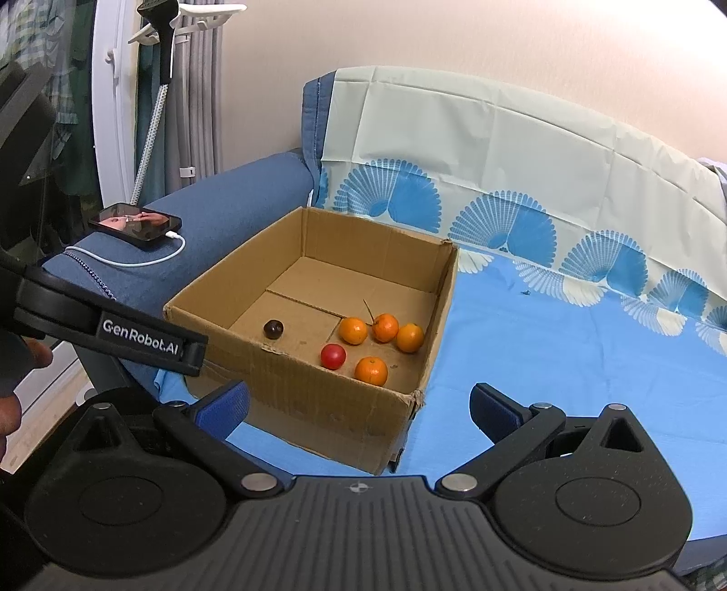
Relative to the spot at <338, 318>, the spot at <644, 314> is further back by 119 mm.
The depth at the spot at <430, 70> is 668 mm.
The estimated depth of the spot at <477, 172> from the camera is 716 mm.
The spot at <366, 429> lies at a distance from the spot at <160, 263> of about 320 mm.
The range from the camera to the spot at <353, 471> is 341 mm.
